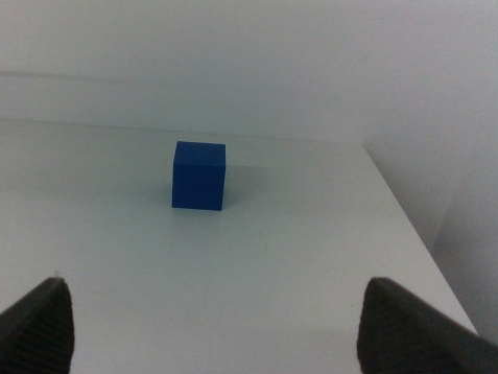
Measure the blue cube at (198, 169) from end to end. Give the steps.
Physical span ≈ 6.7 cm
Opposite edges: (196, 209), (201, 143)
Apparent span = sqrt((201 - 196)^2 + (209 - 143)^2) = 66 px
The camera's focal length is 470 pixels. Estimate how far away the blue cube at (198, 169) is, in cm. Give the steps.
Distance from the camera = focal length * physical span / apparent span = 470 * 6.7 / 66 = 47.7 cm
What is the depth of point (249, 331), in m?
0.337
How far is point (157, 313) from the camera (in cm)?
34.7
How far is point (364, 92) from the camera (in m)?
0.617
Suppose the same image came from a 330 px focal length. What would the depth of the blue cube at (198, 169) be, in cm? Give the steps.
Distance from the camera = focal length * physical span / apparent span = 330 * 6.7 / 66 = 33.5 cm
